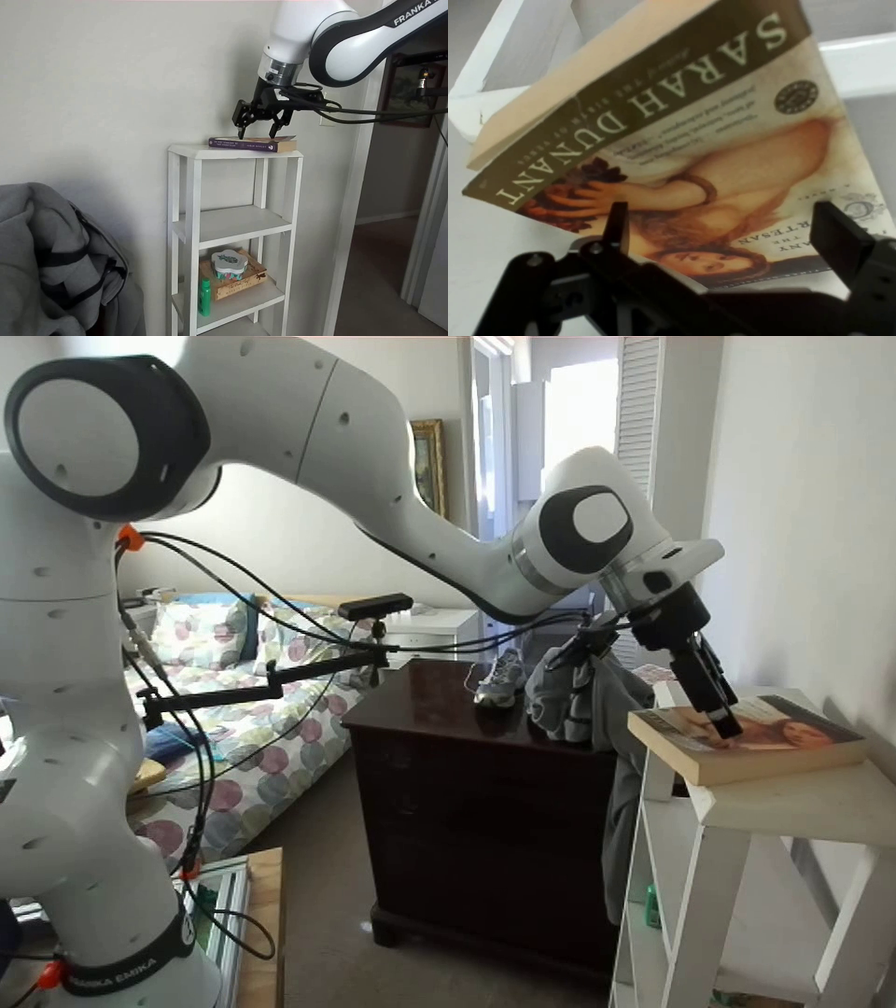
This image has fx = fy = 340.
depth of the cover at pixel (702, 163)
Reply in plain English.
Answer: Relative to the camera, the cover at pixel (702, 163) sits at a depth of 5.3 inches.
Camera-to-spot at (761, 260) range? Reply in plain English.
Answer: The distance from the camera to the spot at (761, 260) is 8.3 inches.
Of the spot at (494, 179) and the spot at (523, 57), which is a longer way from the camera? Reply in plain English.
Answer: Of the spot at (494, 179) and the spot at (523, 57), the more remote from the camera is the spot at (523, 57).
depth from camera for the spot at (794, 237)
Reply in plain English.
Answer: In this image, the depth of the spot at (794, 237) is roughly 7.3 inches.
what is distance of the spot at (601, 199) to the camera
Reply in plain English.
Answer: Relative to the camera, the spot at (601, 199) sits at a depth of 6.0 inches.
